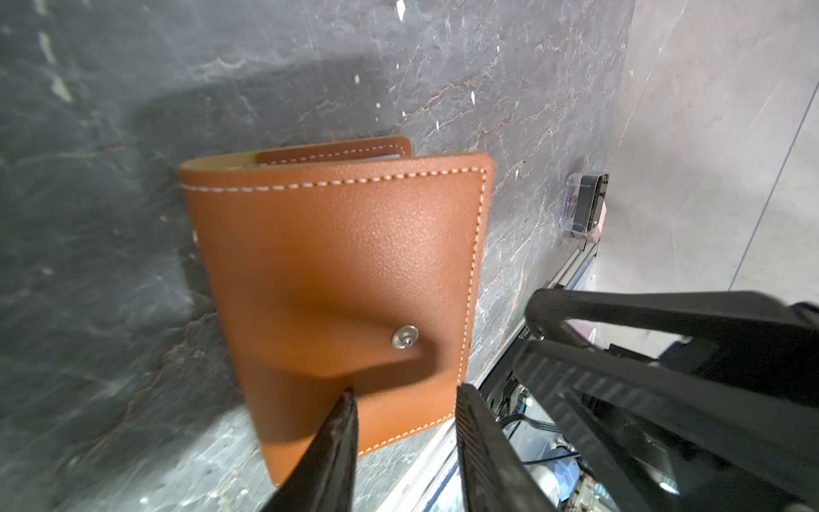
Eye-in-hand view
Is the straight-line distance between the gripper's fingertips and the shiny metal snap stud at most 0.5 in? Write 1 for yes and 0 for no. 0
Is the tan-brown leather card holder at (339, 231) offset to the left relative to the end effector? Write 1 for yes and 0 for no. 1
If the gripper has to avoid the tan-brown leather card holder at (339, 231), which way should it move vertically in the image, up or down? down
